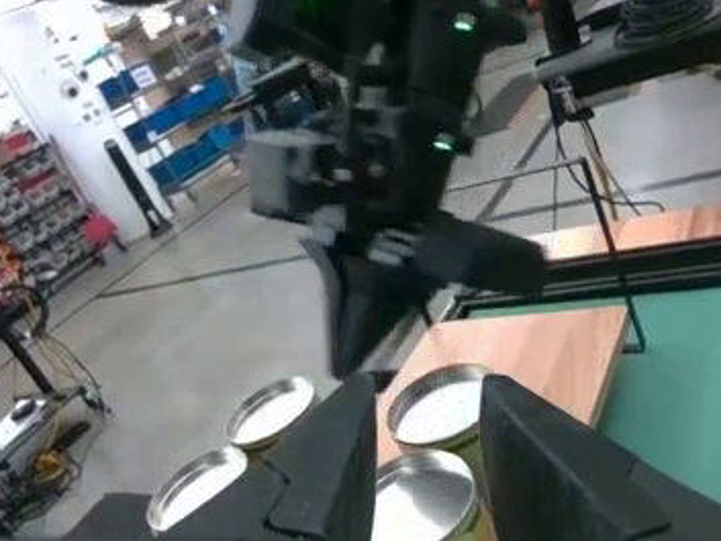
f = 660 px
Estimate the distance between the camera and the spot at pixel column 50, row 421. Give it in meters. 3.10 meters
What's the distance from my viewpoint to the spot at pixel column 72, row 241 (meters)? 5.41 meters
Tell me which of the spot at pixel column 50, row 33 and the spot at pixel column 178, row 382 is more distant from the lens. The spot at pixel column 50, row 33
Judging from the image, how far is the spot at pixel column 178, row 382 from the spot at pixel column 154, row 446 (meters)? 0.46 meters
